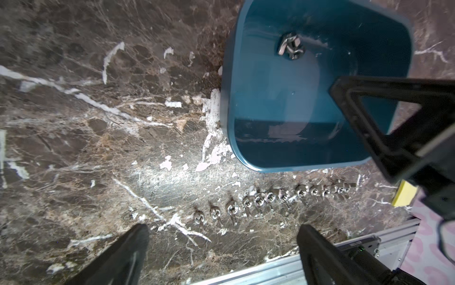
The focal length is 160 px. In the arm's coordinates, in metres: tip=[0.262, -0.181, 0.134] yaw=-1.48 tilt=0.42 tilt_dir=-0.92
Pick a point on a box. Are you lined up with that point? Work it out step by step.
Box: at (271, 98)
Spot straight below the gripper: (188, 160)
Error right in the image ≈ 0.115 m
Error up in the image ≈ 0.072 m
Image right, in the arm's axes = (cos(yaw), sin(yaw)) = (cos(-1.48), sin(-1.48)) = (0.091, -0.996)
Image up, in the arm's axes = (-sin(yaw), cos(yaw)) = (0.996, 0.091)
Move = error right * image right + error up * image up = 0.115 * (0.091, -0.996) + 0.072 * (0.996, 0.091) = (0.082, -0.108) m
Target = tip + move = (0.262, -0.181) + (0.082, -0.108) = (0.344, -0.289) m
Length of the move = sqrt(0.082^2 + (-0.108)^2) = 0.136 m
Lined up (within 0.02 m)? 0.136 >= 0.02, so no
